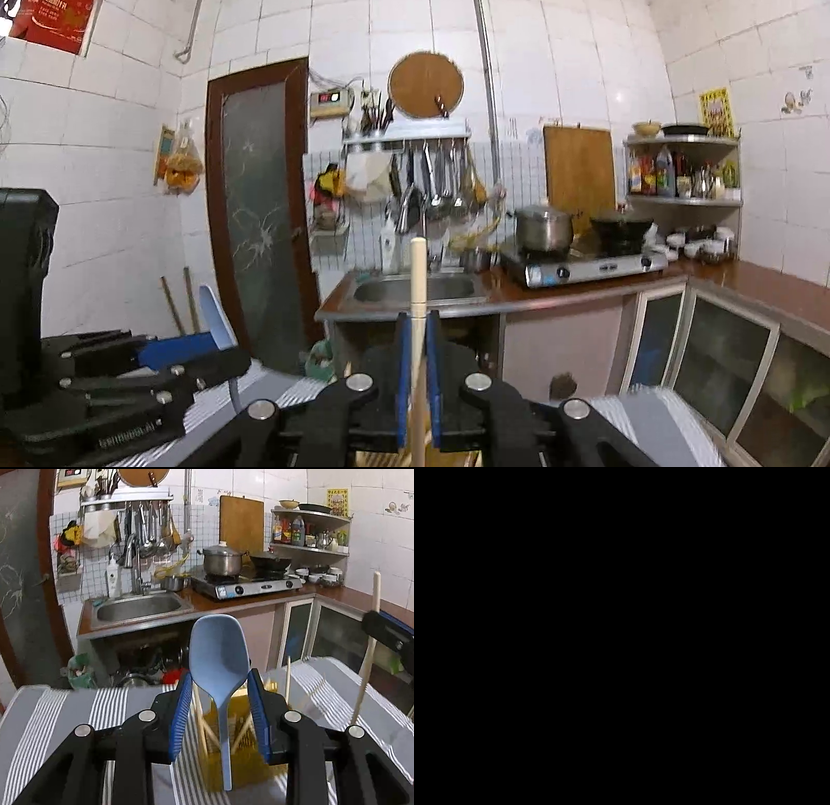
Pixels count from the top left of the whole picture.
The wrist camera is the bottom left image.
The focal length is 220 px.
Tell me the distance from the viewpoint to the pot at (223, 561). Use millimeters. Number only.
1205
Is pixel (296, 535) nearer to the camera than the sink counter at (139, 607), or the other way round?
sink counter at (139, 607)
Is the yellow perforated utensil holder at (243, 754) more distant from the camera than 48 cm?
Nope.
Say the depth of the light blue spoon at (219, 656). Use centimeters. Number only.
12.3
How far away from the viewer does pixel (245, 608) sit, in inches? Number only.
45.8
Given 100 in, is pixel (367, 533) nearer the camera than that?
Yep.
